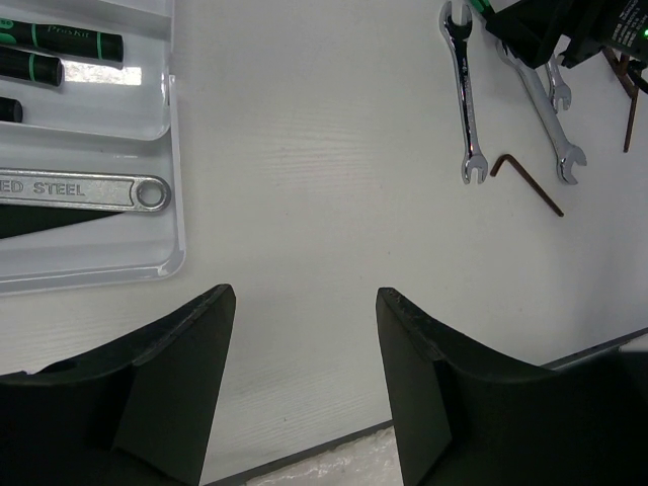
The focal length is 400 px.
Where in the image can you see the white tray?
(176, 206)

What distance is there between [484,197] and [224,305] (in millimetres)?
386

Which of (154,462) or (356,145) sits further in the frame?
(356,145)

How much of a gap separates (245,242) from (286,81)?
0.451 feet

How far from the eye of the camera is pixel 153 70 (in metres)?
0.28

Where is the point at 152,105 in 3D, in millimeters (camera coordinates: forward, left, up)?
(282, 121, 103)

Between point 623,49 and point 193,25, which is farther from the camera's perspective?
point 623,49

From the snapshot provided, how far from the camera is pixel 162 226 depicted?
0.983 ft

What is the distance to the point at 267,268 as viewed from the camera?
1.139ft

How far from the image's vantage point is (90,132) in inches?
10.38

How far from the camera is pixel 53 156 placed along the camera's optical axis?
26.1cm

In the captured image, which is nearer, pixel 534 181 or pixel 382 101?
pixel 382 101

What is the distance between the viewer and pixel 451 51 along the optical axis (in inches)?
15.41

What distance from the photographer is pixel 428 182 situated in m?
0.41

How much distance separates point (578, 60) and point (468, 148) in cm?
11.9

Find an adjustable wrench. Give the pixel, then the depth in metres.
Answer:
(92,190), 0.266 metres

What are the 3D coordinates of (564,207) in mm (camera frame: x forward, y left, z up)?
(512, -319, 55)

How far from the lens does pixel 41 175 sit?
256mm

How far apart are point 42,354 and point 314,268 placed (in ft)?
0.72
